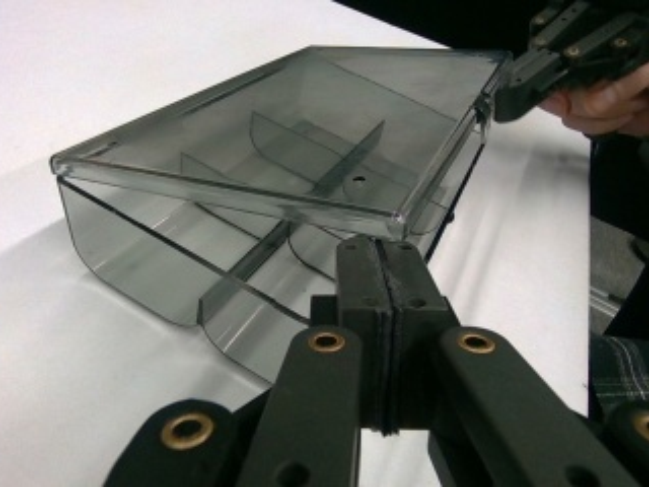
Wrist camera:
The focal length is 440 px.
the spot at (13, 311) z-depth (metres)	0.161
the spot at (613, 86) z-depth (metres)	0.243
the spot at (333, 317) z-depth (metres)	0.088
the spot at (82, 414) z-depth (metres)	0.142
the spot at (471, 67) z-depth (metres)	0.256
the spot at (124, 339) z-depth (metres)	0.163
